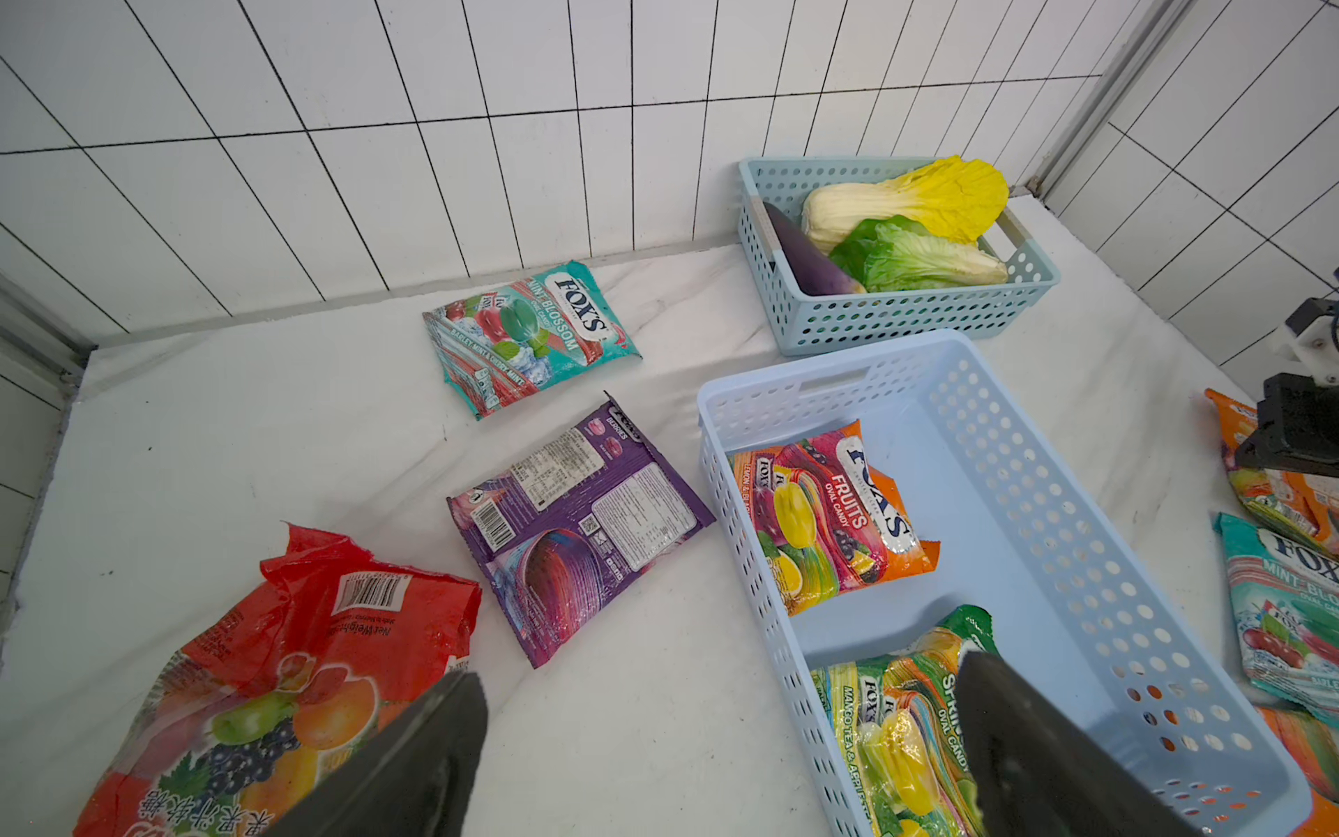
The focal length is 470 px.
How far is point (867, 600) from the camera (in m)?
0.360
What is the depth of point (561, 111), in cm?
39.8
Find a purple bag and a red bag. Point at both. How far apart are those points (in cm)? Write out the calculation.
Purple bag: pixel (565, 527), depth ≈ 33.6 cm
Red bag: pixel (267, 702), depth ≈ 23.7 cm
Gap in the image plane ≈ 13.8 cm
Depth gap = 33.6 - 23.7 = 9.9 cm
Total distance = √(gap in the image plane² + depth gap²) = √(13.8² + 9.9²) = 17.0 cm
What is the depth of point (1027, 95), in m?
0.608
